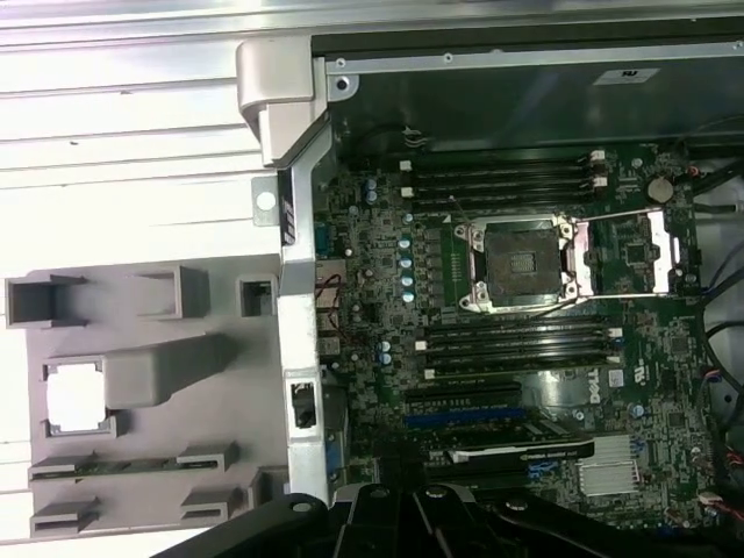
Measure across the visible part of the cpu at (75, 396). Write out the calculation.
True size ≈ 5.4 cm
Edge pixels: (72, 361), (79, 432)
Size in the image = √((79 − 72)² + (432 − 361)²) = 71 px
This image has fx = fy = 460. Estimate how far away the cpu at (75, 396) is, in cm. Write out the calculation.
Distance = focal length × true size ÷ size in the image = 460 × 5.4 ÷ 71 = 35.0 cm
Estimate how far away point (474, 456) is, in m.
0.285
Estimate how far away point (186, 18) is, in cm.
38.1
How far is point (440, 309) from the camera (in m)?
0.358
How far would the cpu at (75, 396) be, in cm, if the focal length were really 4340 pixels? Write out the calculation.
Distance = focal length × true size ÷ size in the image = 4340 × 5.4 ÷ 71 = 330.1 cm
